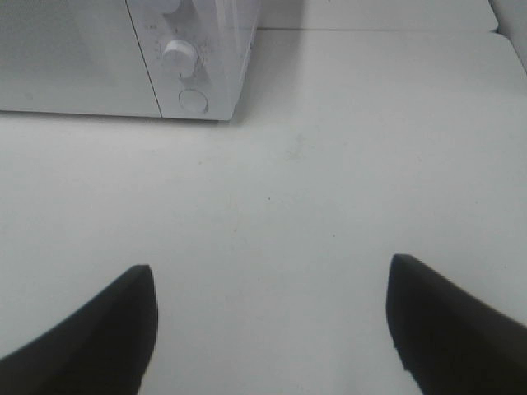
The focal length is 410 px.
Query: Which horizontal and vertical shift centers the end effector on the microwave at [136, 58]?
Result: Left by 5.4 inches, up by 1.4 inches
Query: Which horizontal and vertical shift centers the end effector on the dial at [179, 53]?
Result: Left by 3.2 inches, up by 1.7 inches
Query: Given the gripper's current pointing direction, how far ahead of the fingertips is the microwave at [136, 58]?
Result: About 15.4 inches
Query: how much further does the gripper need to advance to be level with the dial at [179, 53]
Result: About 14.1 inches
